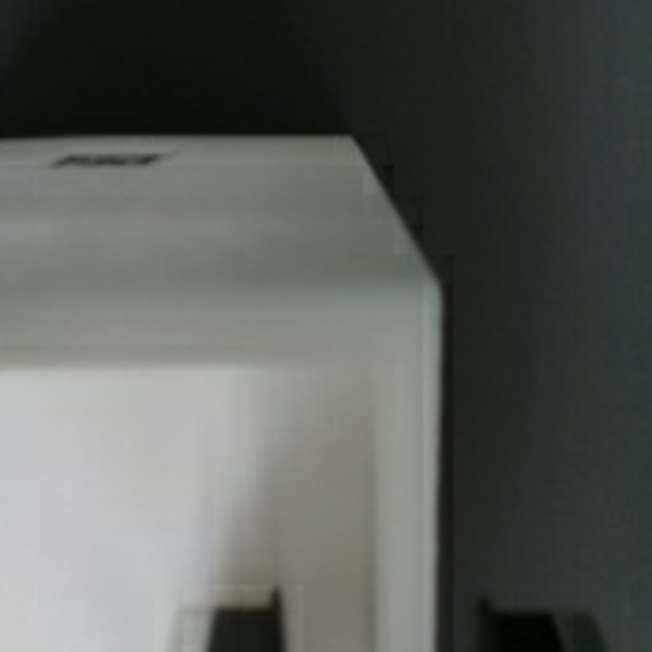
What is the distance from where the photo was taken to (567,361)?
18.3 centimetres

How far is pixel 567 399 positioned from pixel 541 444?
1.1cm

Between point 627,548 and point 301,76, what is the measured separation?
5.31 inches

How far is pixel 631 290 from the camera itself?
0.593 ft

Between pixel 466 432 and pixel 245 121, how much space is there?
8.6cm

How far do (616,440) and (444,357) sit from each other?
0.191 feet

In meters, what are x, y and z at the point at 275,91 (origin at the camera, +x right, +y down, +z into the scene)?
(-0.014, -0.038, 0.170)

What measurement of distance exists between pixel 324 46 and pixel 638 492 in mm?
128

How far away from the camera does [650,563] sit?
0.192 metres

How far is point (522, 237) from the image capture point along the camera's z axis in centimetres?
17.7

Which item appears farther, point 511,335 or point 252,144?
point 511,335

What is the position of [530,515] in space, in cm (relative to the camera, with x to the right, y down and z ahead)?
(6.6, 3.4, 18.9)

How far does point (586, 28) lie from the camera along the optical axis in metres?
0.170

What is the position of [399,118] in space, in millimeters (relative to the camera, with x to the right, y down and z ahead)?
(21, -34, 172)

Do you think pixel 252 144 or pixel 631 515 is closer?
pixel 252 144

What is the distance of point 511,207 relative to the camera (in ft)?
0.578

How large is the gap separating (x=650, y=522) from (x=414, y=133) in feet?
0.348

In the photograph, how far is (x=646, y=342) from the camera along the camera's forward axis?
18.3 cm

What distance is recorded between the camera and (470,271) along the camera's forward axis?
0.584ft

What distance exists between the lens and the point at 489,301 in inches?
7.06
